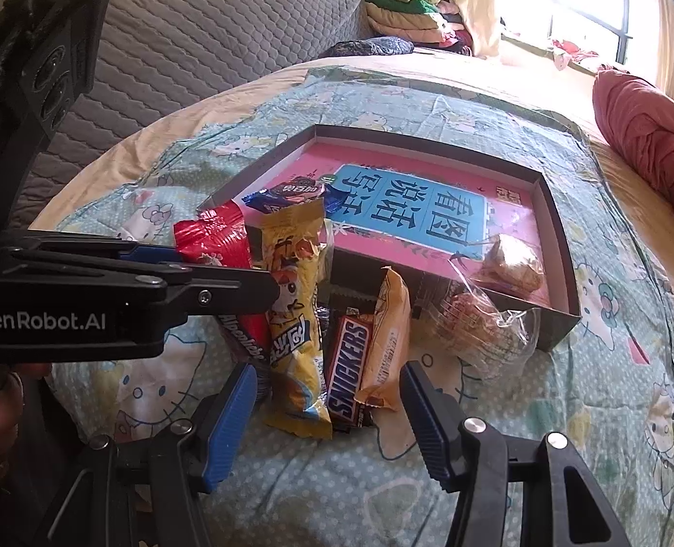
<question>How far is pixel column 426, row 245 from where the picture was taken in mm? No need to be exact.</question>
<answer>232</answer>
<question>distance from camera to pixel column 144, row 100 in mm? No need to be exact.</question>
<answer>483</answer>
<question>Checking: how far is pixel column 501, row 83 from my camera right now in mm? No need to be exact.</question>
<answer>748</answer>
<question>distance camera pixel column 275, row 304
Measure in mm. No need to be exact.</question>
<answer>134</answer>
